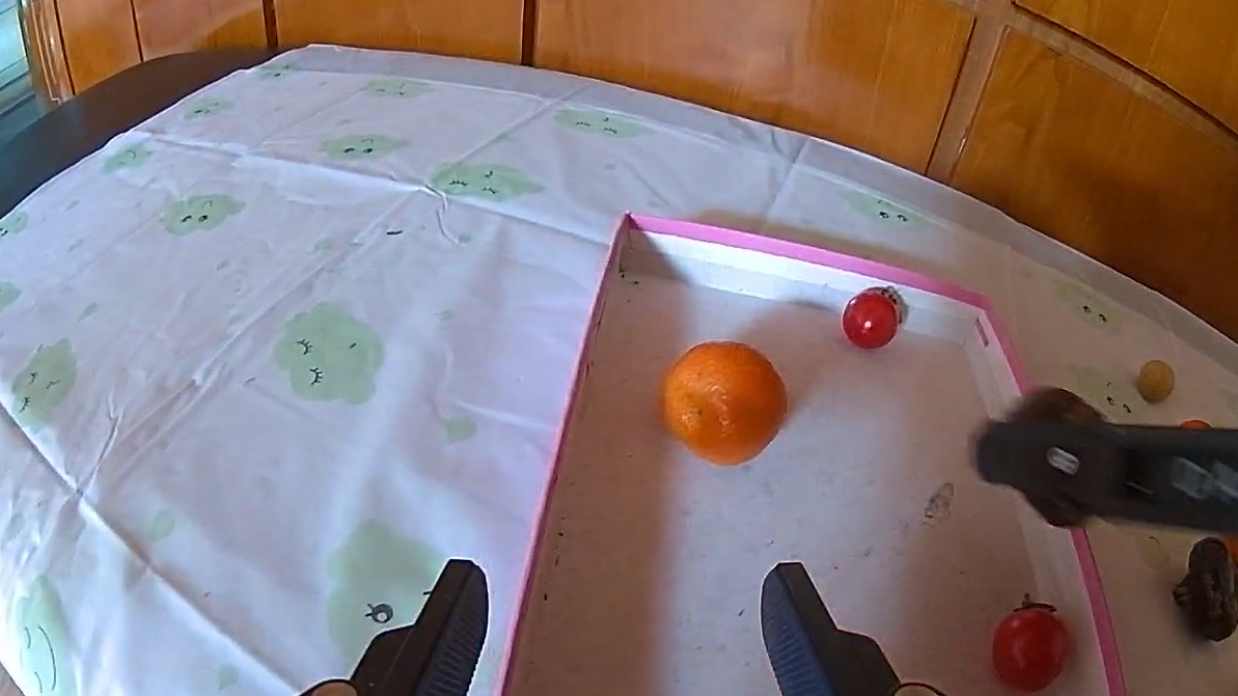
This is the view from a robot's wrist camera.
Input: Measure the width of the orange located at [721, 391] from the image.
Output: It measures about 40 millimeters.
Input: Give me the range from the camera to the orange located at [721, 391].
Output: Around 199 millimeters.
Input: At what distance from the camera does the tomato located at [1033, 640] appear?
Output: Close to 161 millimeters.
